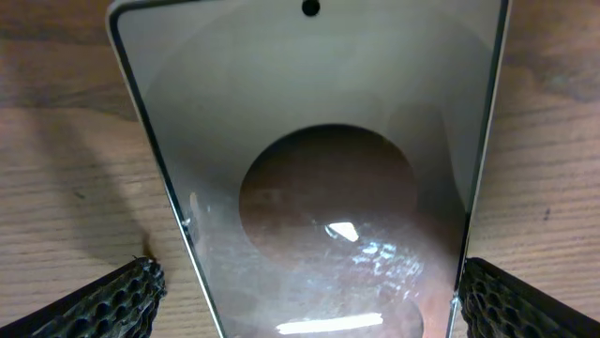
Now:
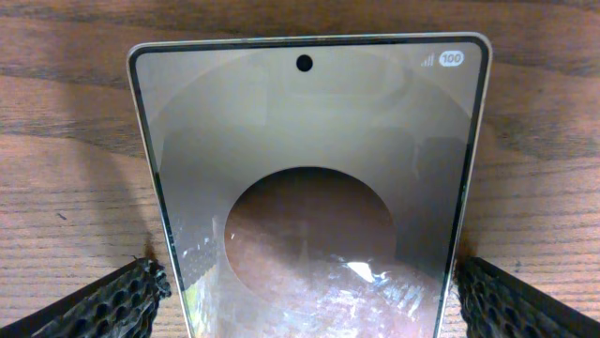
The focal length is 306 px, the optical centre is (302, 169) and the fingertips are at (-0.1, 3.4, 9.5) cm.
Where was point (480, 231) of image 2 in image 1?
[512, 181]
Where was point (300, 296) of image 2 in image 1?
[322, 260]
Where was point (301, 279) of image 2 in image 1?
[322, 244]
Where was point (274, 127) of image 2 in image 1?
[282, 84]
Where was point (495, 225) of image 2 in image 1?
[527, 175]
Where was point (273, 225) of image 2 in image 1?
[288, 192]
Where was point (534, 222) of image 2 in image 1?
[566, 169]
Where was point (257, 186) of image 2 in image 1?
[268, 153]
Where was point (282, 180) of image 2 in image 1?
[295, 143]
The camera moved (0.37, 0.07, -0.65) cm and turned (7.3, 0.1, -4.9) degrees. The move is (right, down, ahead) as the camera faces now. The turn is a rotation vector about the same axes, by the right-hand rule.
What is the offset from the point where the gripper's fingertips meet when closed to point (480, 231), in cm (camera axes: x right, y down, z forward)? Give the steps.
Match in image 1: (512, 181)
Lens distortion: small
Corrected for the turn = (512, 181) rotated by (-7.3, -0.1, 4.9) degrees = (511, 239)
Shift in x = 511 − 480 = 31 px
Pixels from centre = 511 − 302 = 209 px
Depth = (focal length × move right − pixels from centre × move ahead) / shift = (306 × 0.37 − 209 × (-0.65)) / 31 = (113.22 − (-135.85)) / 31 = 249.07 / 31 = 8.0 cm
Right of the camera = (x − centre x) × depth / focal length = (480 − 302) × 8.0 / 306 = 4.7 cm
Down from the camera = (y − centre y) × depth / focal length = (231 − 169) × 8.0 / 306 = 1.6 cm
Offset = (right, down, depth) − fingertips = (4.7, 1.6, 8.0) − (-0.1, 3.4, 9.5) = (4.8, -1.8, -1.5) cm
Between the fingers? no
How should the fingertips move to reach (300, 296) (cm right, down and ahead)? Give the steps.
Match in image 1: (322, 260)
Lens distortion: small
Corrected for the turn = (322, 260) rotated by (-7.3, -0.1, 4.9) degrees = (312, 306)
Shift in x = 312 − 300 = 12 px
Pixels from centre = 312 − 302 = 10 px
Depth = (focal length × move right − pixels from centre × move ahead) / shift = (306 × 0.37 − 10 × (-0.65)) / 12 = (113.22 − (-6.5)) / 12 = 119.72 / 12 = 10.0 cm
Right of the camera = (x − centre x) × depth / focal length = (300 − 302) × 10.0 / 306 = -0.1 cm
Down from the camera = (y − centre y) × depth / focal length = (296 − 169) × 10.0 / 306 = 4.2 cm
Offset = (right, down, depth) − fingertips = (-0.1, 4.2, 10.0) − (-0.1, 3.4, 9.5) = (0.0, 0.8, 0.5) cm
Between the fingers? yes
